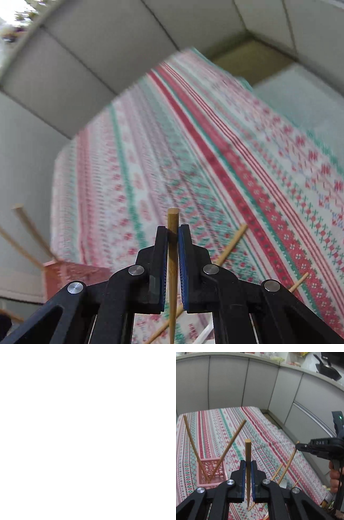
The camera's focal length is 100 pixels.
Q: How far away from the viewer does the white spoon seen at (283, 483) sit? Roughly is fine. Tell me briefly.
A: 32 centimetres.
Q: How far away from the viewer does the patterned tablecloth seen at (221, 428) sit? Roughly is fine. Tell me briefly.
A: 47 centimetres.
Q: How far away from the viewer does the pink lattice basket seen at (212, 473) sit? Roughly is fine. Tell me briefly.
A: 22 centimetres.
Q: How far away from the viewer does pixel (284, 391) sit? Roughly is fine. Tell me briefly.
A: 107 centimetres.
Q: How far away from the viewer does pixel (199, 401) sit? Roughly is fine. Tell me briefly.
A: 81 centimetres.
Q: How far away from the viewer does pixel (231, 390) sit? Roughly is fine. Tell me briefly.
A: 95 centimetres.
Q: Compare pixel (252, 431) with pixel (279, 362): which one is closer to the camera? Tell me briefly.
A: pixel (252, 431)
